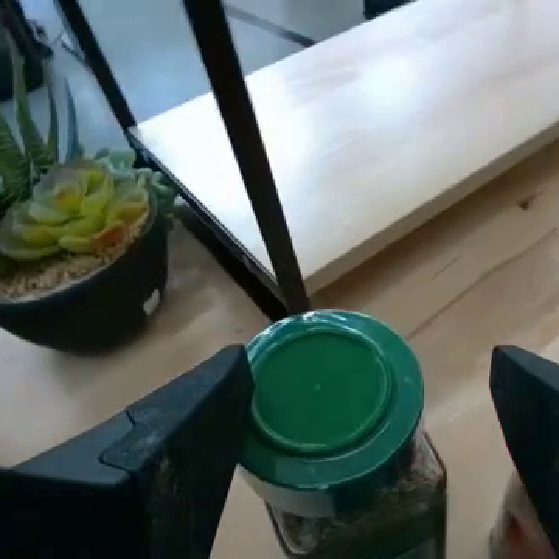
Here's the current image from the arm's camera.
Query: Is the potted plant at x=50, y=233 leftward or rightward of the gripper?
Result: left
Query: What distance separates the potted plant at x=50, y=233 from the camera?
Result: 8.2 inches
